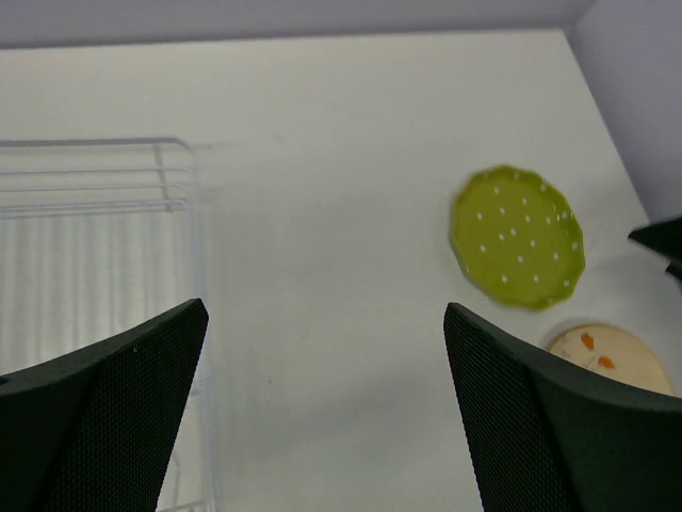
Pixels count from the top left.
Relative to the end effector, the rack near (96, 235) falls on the left.
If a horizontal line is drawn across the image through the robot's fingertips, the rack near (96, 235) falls above it.
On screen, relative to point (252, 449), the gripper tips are higher.
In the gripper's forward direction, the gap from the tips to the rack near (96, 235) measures 20.3 cm.
